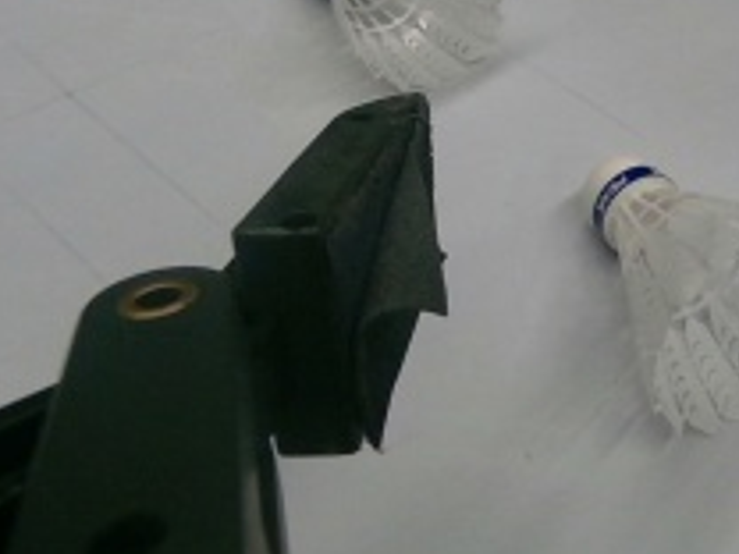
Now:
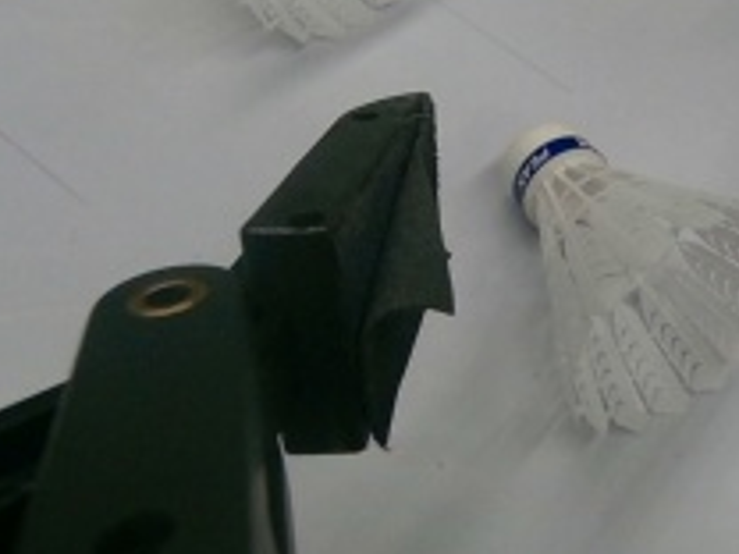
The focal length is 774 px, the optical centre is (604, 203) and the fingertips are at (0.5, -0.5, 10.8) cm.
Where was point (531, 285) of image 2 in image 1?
[609, 301]
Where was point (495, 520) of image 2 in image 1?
[579, 509]
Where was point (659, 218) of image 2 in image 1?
[726, 238]
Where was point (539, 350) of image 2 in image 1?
[617, 358]
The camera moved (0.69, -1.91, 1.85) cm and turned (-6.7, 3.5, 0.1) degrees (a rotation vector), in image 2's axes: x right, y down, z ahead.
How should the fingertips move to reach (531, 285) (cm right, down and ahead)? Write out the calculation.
Same point in image 1: (609, 301)
Lens distortion: small
Corrected for the turn = (609, 301) rotated by (6.7, -3.5, -0.1) degrees = (562, 210)
Shift in y = 210 − 285 = -75 px
Pixels from centre = 210 − 203 = 7 px
Depth = (focal length × move down − pixels from centre × move ahead) / shift = (774 × (-1.91) − 7 × 1.85) / (-75) = (-1478.34 − 12.95) / (-75) = -1491.29 / (-75) = 19.9 cm
Right of the camera = (x − centre x) × depth / focal length = (531 − 604) × 19.9 / 774 = -1.9 cm
Down from the camera = (y − centre y) × depth / focal length = (285 − 203) × 19.9 / 774 = 2.1 cm
Offset = (right, down, depth) − fingertips = (-1.9, 2.1, 19.9) − (0.5, -0.5, 10.8) = (-2.4, 2.6, 9.1) cm
Would the fingertips close on that exact spot? no
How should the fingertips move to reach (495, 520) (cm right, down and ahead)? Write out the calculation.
Same point in image 1: (579, 509)
Lens distortion: small
Corrected for the turn = (579, 509) rotated by (6.7, -3.5, -0.1) degrees = (534, 410)
Shift in y = 410 − 520 = -110 px
Pixels from centre = 410 − 203 = 207 px
Depth = (focal length × move down − pixels from centre × move ahead) / shift = (774 × (-1.91) − 207 × 1.85) / (-110) = (-1478.34 − 382.95) / (-110) = -1861.29 / (-110) = 16.9 cm
Right of the camera = (x − centre x) × depth / focal length = (495 − 604) × 16.9 / 774 = -2.4 cm
Down from the camera = (y − centre y) × depth / focal length = (520 − 203) × 16.9 / 774 = 6.9 cm
Offset = (right, down, depth) − fingertips = (-2.4, 6.9, 16.9) − (0.5, -0.5, 10.8) = (-2.9, 7.4, 6.1) cm
Would the fingertips close on that exact spot? no
